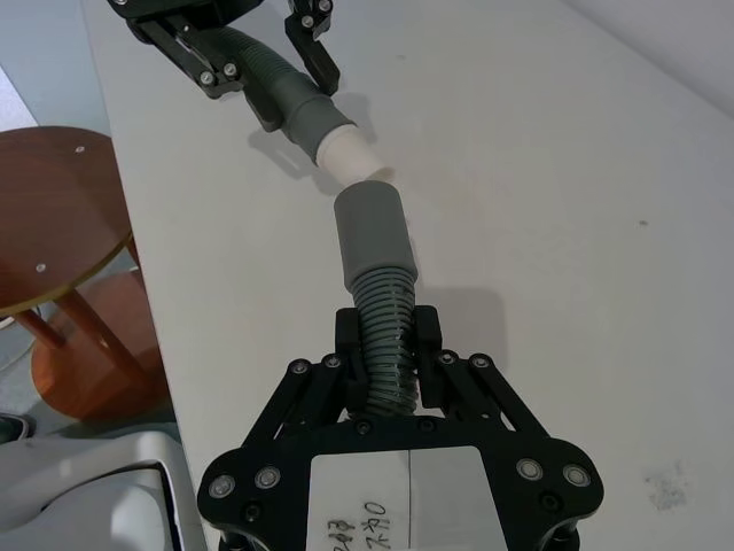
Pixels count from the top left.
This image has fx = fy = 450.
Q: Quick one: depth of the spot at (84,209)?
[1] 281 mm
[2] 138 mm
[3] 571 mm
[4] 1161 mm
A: [3] 571 mm
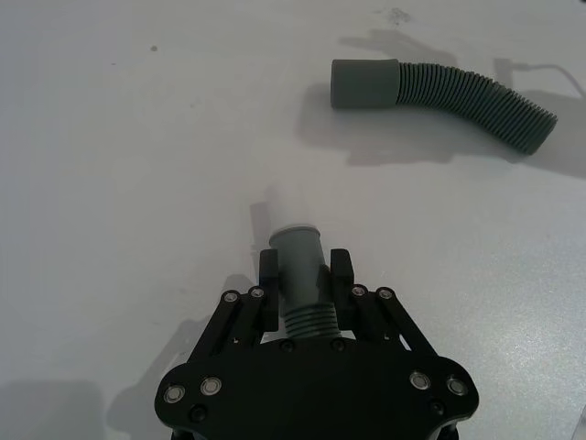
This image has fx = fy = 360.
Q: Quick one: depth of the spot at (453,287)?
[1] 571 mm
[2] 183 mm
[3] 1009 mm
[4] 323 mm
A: [2] 183 mm
